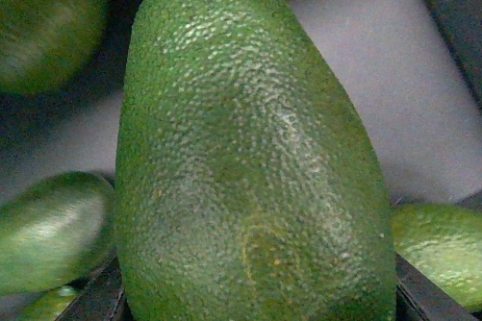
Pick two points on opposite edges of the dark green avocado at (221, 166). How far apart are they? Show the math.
True span ≈ 4.8 cm
Edges: (115, 166), (379, 166)
Span in the image = 379 − 115 = 264 px
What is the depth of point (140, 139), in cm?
6.5
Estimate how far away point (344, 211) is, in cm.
6.0
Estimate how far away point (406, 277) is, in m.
0.07
